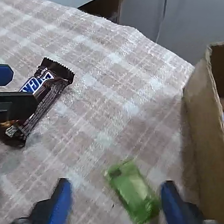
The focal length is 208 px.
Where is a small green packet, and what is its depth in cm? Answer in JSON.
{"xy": [132, 193], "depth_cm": 14.3}
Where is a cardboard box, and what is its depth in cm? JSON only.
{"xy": [206, 134], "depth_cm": 12.6}
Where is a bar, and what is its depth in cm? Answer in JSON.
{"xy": [42, 94], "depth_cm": 15.5}
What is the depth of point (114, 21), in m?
0.682
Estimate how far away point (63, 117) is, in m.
0.167
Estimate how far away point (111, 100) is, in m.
0.177
